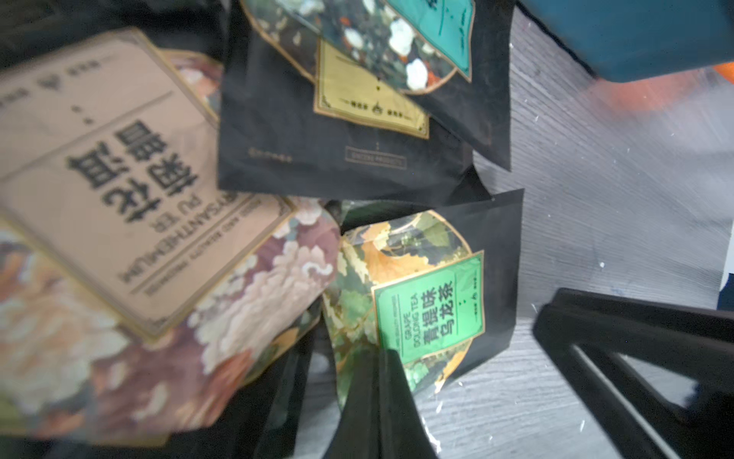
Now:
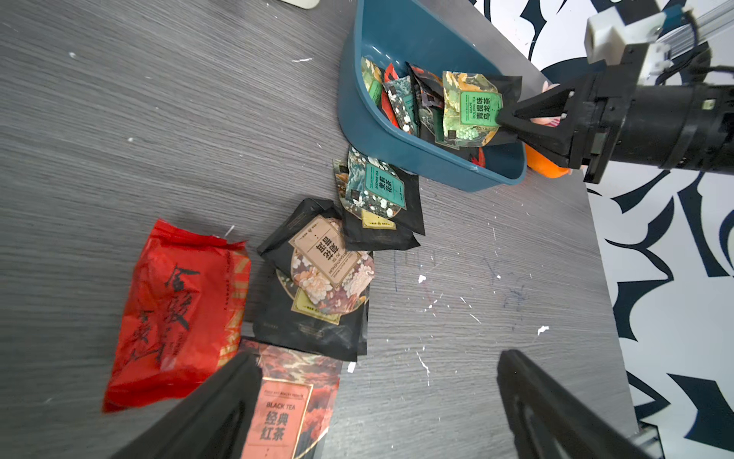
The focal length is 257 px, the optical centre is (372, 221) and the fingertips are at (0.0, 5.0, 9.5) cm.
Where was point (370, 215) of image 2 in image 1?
[347, 70]
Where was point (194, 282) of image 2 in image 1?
out of view
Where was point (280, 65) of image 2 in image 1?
out of view
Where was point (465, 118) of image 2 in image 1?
out of view
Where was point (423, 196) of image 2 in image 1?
[513, 69]
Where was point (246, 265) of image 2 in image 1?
out of view
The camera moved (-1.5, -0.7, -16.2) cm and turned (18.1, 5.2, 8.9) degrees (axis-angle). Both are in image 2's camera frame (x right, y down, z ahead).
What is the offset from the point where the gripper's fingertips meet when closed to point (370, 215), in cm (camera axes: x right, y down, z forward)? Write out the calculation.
Match in image 1: (347, 70)
Lens distortion: small
With the camera's turn undone = (347, 70) rotated by (-18.1, -5.2, -8.9) degrees = (312, 170)
Shift in x = 312 − 370 = -58 px
Pixels from centre = 312 − 372 = -60 px
Depth = (focal length × move right − pixels from centre × move ahead) ÷ shift = (257 × (-1.5) − (-60) × (-16.2)) ÷ (-58) = (-385.5 − 972) ÷ (-58) = -1357.5 ÷ (-58) = 23.4 cm
Right of the camera = (x − centre x) × depth ÷ focal length = (370 − 372) × 23.4 ÷ 257 = -0.2 cm
Down from the camera = (y − centre y) × depth ÷ focal length = (215 − 221) × 23.4 ÷ 257 = -0.5 cm
From the fingertips = (right, down, depth) − fingertips = (-0.2, -0.5, 23.4) − (0.0, 5.0, 9.5) = (-0.2, -5.5, 13.9) cm
Between the fingers? no
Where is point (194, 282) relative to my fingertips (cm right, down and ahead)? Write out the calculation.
Match in image 1: out of view, so can't triangulate
Estimated depth ≈ 14.2 cm
Right of the camera ≈ -9.9 cm
Down from the camera ≈ 3.1 cm
From the fingertips = (right, down, depth) − fingertips = (-9.9, 3.1, 14.2) − (0.0, 5.0, 9.5) = (-9.9, -1.9, 4.7) cm
Between the fingers? no
